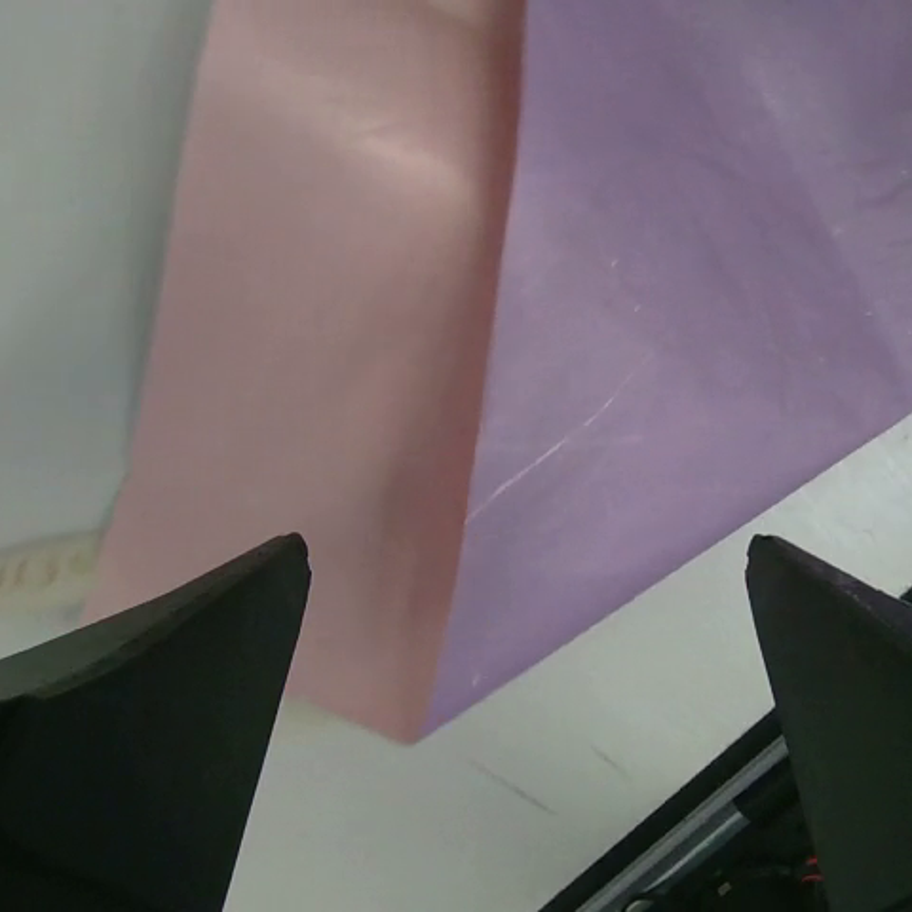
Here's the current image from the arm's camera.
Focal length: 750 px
my fingertips and the purple sheet at 791,209: how far apart, in centimetres? Approx. 19.7cm.
